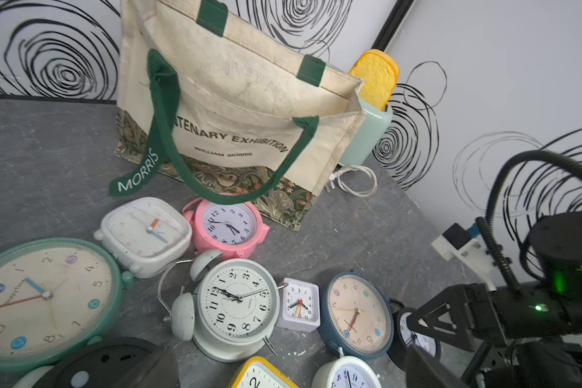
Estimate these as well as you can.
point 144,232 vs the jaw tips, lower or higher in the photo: higher
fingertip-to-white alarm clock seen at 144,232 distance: 297 mm
